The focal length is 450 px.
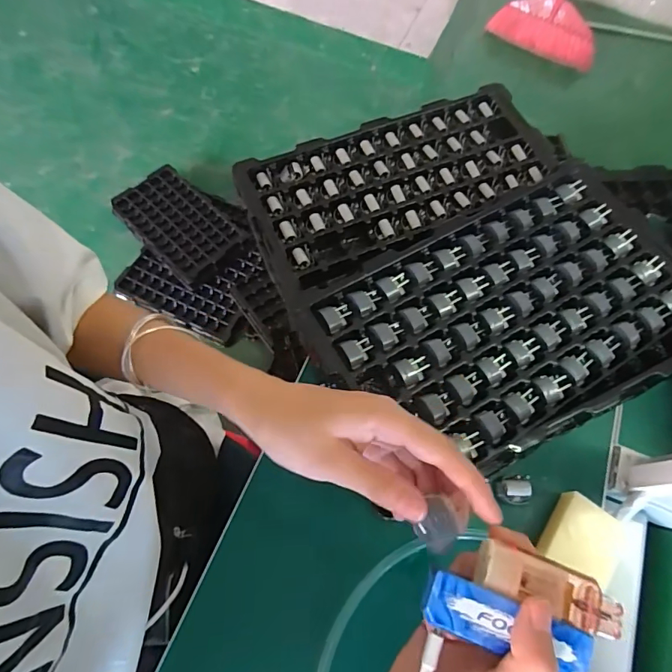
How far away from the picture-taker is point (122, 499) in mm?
293

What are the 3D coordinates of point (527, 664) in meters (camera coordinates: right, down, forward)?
(0.085, 0.144, 0.200)

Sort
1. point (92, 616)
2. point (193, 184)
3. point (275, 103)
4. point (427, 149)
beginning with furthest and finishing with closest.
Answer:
point (275, 103)
point (193, 184)
point (427, 149)
point (92, 616)

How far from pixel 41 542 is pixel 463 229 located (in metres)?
0.401

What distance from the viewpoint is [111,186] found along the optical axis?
1.437m

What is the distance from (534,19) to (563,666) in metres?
2.238

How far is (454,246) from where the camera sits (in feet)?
1.408

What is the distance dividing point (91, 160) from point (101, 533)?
1.530 meters

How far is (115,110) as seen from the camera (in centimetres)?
154.8

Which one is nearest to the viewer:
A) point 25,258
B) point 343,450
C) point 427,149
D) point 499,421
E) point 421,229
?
point 343,450

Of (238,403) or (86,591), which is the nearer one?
(238,403)

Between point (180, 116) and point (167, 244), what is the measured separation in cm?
60.4

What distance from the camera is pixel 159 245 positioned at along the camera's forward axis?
1.278m

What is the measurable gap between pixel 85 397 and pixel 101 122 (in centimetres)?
161.1

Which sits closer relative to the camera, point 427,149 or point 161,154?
point 427,149

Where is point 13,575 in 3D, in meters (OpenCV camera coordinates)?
(-0.163, 0.121, 0.241)

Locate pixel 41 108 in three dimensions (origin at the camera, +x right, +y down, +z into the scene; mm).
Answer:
(-1020, -798, 1554)

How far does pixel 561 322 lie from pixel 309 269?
245mm

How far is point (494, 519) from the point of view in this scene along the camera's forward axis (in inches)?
9.06

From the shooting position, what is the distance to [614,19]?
194.0 cm

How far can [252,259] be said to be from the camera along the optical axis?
4.227 ft

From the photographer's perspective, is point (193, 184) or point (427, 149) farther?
point (193, 184)

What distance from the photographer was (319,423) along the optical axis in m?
0.244
